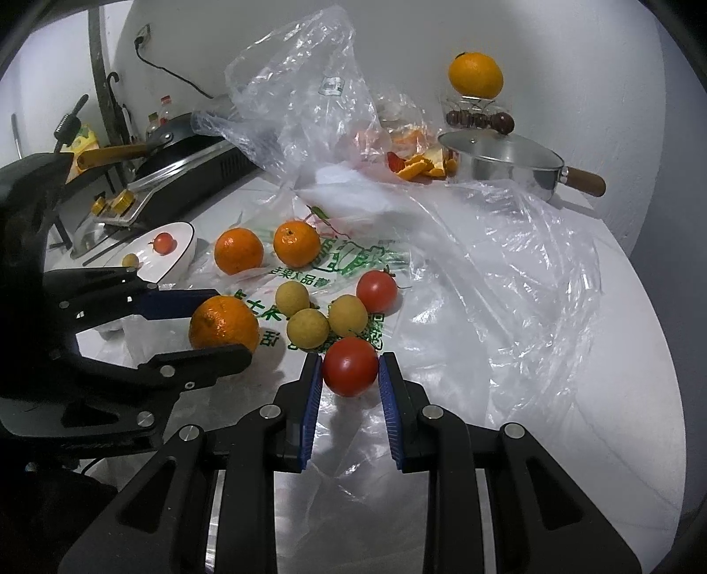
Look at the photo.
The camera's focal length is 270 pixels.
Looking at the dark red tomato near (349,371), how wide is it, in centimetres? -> The dark red tomato near (349,371): about 2.6 cm.
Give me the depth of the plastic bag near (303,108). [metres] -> Its depth is about 0.304 m.
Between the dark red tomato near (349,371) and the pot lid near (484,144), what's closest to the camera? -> It looks like the dark red tomato is nearer.
